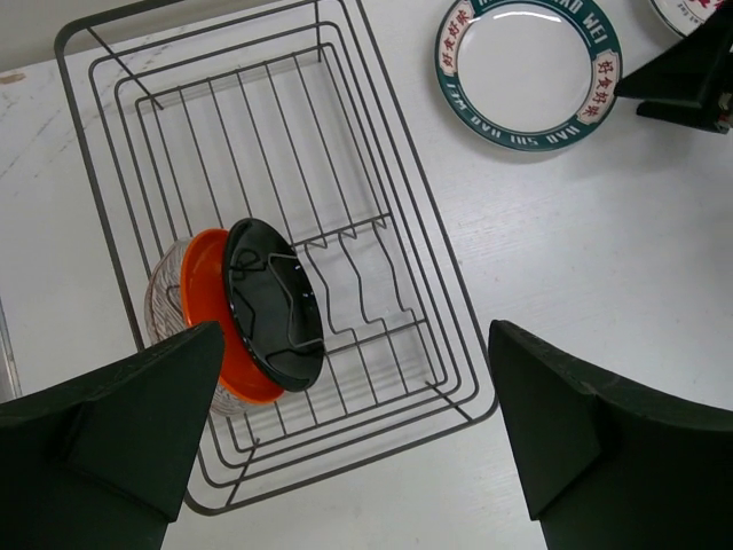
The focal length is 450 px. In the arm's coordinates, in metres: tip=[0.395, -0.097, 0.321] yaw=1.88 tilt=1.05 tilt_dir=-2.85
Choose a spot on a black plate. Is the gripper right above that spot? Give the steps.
Black plate: pixel (270, 297)
Going straight down, the gripper lands at: (354, 346)
Gap right in the picture ≈ -0.068 m
Gap up in the picture ≈ 0.037 m
Picture right, in the arm's axes = (cos(yaw), sin(yaw)) = (cos(1.88), sin(1.88)) = (-0.304, 0.953)
Picture up, in the arm's axes = (-sin(yaw), cos(yaw)) = (-0.953, -0.304)
Move = gap right * picture right + gap up * picture up = -0.068 * (-0.304, 0.953) + 0.037 * (-0.953, -0.304) = (-0.015, -0.076) m
New position = tip + move = (0.395, -0.097) + (-0.015, -0.076) = (0.380, -0.173) m
Length of the move = sqrt((-0.015)^2 + (-0.076)^2) = 0.077 m
Lined up (within 0.02 m)? 0.077 >= 0.02, so no
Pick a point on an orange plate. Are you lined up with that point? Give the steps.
Orange plate: pixel (202, 281)
Going straight down, the gripper lands at: (354, 346)
Gap right in the picture ≈ -0.113 m
Gap up in the picture ≈ 0.045 m
Picture right, in the arm's axes = (cos(yaw), sin(yaw)) = (cos(1.88), sin(1.88)) = (-0.304, 0.953)
Picture up, in the arm's axes = (-sin(yaw), cos(yaw)) = (-0.953, -0.304)
Move = gap right * picture right + gap up * picture up = -0.113 * (-0.304, 0.953) + 0.045 * (-0.953, -0.304) = (-0.009, -0.121) m
New position = tip + move = (0.395, -0.097) + (-0.009, -0.121) = (0.386, -0.218) m
Length of the move = sqrt((-0.009)^2 + (-0.121)^2) = 0.121 m
Lined up (within 0.02 m)? 0.121 >= 0.02, so no
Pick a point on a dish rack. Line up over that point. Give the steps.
Dish rack: pixel (260, 114)
Going straight down, the gripper lands at: (354, 346)
Gap right in the picture ≈ -0.100 m
Gap up in the picture ≈ 0.242 m
Picture right, in the arm's axes = (cos(yaw), sin(yaw)) = (cos(1.88), sin(1.88)) = (-0.304, 0.953)
Picture up, in the arm's axes = (-sin(yaw), cos(yaw)) = (-0.953, -0.304)
Move = gap right * picture right + gap up * picture up = -0.100 * (-0.304, 0.953) + 0.242 * (-0.953, -0.304) = (-0.200, -0.169) m
New position = tip + move = (0.395, -0.097) + (-0.200, -0.169) = (0.195, -0.266) m
Length of the move = sqrt((-0.200)^2 + (-0.169)^2) = 0.262 m
Lined up to begin with (within 0.02 m)? 0.262 >= 0.02, so no
